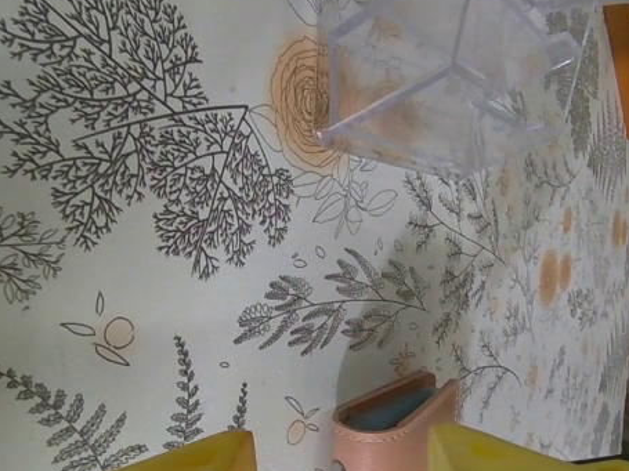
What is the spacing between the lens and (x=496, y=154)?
0.903 feet

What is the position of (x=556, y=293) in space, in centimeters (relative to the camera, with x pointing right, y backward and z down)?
(17.5, -38.1, 4.2)

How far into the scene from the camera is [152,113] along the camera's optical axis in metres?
0.127

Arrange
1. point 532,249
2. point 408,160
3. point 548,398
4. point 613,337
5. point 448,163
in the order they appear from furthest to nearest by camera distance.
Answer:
1. point 613,337
2. point 548,398
3. point 532,249
4. point 448,163
5. point 408,160

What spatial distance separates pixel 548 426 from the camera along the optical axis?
384 millimetres

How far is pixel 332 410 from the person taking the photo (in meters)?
0.185

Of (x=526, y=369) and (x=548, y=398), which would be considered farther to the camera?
(x=548, y=398)

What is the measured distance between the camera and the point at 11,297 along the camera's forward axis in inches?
4.13

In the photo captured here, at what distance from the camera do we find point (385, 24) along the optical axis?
0.195 metres

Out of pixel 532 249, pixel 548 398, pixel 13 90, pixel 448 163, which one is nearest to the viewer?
pixel 13 90

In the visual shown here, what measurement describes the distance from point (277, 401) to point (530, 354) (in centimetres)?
23.6

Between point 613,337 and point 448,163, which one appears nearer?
point 448,163

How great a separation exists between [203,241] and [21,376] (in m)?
0.052

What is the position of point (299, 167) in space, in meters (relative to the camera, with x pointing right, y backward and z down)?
(-0.005, -0.166, -0.021)

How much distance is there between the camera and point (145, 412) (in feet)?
0.420

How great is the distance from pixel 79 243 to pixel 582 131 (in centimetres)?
40.2

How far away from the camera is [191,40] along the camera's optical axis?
0.134 metres

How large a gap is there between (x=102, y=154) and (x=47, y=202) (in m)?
0.016

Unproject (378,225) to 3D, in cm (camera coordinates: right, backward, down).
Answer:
(2.4, -20.1, -0.4)

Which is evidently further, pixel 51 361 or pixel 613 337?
pixel 613 337

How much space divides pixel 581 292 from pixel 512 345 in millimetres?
160

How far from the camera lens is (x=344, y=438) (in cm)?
17.0

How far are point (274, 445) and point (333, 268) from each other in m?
0.059
